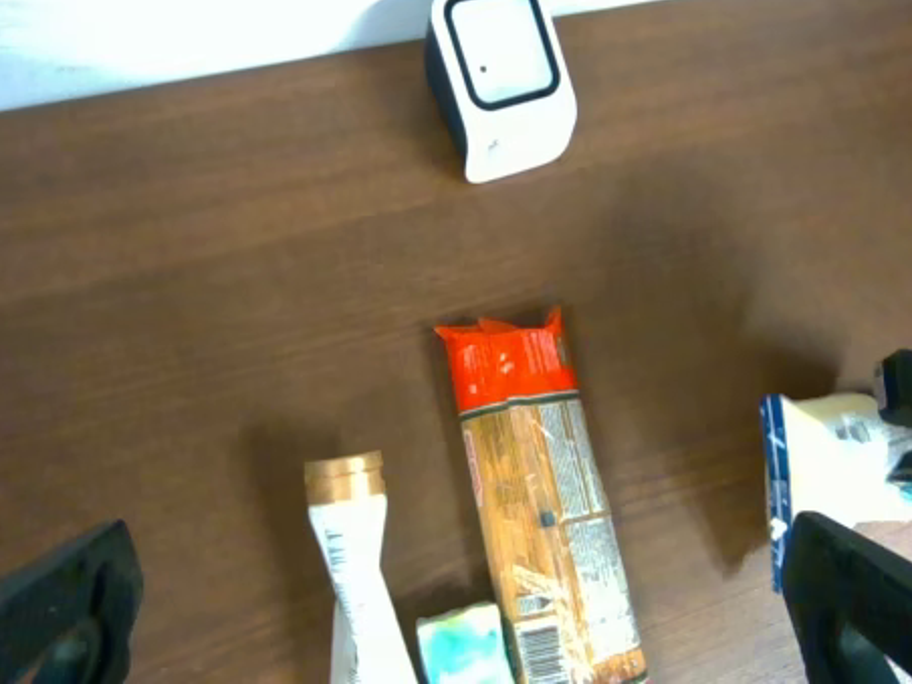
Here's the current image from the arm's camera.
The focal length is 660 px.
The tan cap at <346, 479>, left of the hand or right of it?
left
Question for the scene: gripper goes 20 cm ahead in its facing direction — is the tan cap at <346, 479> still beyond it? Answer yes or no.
yes
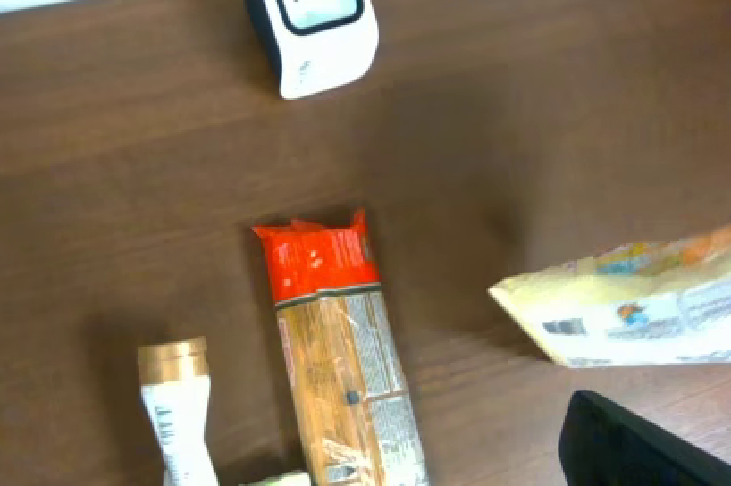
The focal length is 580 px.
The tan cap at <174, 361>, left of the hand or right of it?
left
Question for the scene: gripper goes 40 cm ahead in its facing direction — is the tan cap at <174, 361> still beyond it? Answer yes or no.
no
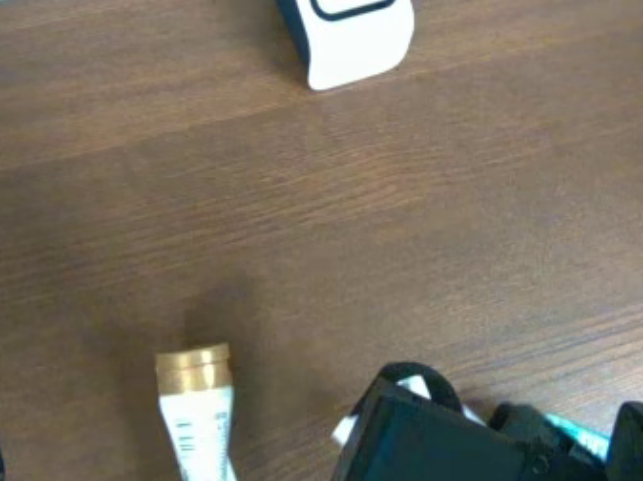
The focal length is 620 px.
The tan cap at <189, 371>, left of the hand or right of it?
left
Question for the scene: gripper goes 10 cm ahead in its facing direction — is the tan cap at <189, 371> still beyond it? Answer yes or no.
yes
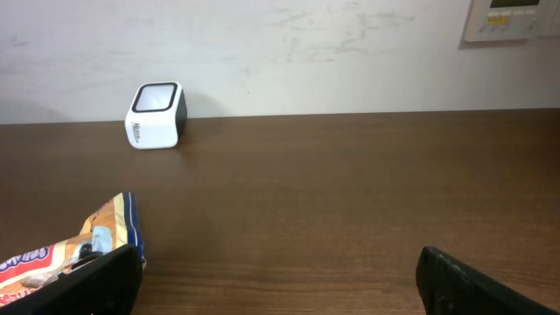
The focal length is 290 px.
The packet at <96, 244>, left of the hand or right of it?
left
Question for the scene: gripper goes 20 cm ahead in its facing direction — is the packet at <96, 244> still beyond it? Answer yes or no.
no
